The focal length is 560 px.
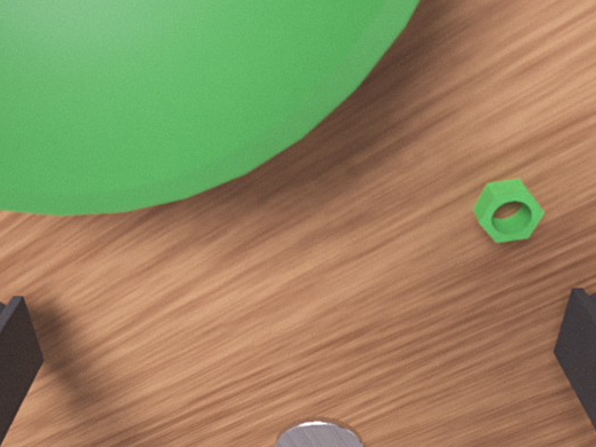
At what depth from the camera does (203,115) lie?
0.071 meters

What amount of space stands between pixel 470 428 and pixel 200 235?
80 millimetres

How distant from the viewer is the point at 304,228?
4.20 inches

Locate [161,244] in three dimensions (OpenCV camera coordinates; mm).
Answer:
(-27, 4, 110)

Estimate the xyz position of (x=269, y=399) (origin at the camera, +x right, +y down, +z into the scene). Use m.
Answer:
(-0.006, 0.041, 0.133)

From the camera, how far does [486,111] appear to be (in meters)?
0.093

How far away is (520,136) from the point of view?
0.095 metres

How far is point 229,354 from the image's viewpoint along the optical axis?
12.5 centimetres

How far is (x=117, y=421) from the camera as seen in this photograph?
0.139 m

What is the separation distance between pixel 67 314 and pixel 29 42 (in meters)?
0.062

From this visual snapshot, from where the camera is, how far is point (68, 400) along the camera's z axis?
0.136 meters

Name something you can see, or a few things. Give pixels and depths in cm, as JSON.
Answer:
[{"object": "nut", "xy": [510, 224], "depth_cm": 10.2}]

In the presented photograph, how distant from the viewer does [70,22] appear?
80 mm

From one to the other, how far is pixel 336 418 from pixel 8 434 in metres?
0.082
